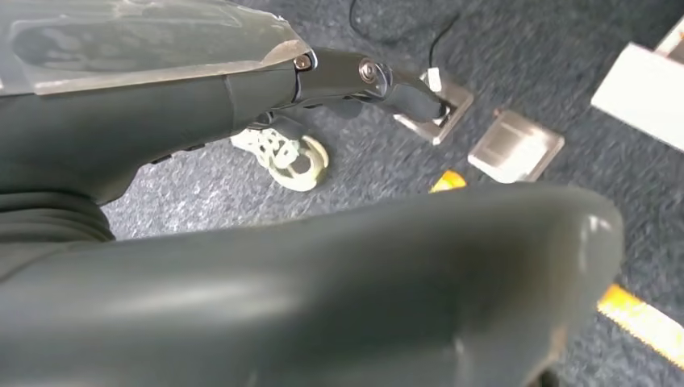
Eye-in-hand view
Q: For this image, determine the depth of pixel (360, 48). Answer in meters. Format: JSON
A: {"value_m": 0.767}
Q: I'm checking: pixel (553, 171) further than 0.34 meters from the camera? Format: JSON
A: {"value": true}
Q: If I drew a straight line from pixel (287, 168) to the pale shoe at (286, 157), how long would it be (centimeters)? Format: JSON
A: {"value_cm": 2.2}
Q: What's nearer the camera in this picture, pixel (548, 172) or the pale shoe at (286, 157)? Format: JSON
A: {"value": "pixel (548, 172)"}
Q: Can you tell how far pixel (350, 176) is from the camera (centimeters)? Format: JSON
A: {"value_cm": 72.3}
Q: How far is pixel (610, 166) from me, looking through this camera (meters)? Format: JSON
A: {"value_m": 0.577}
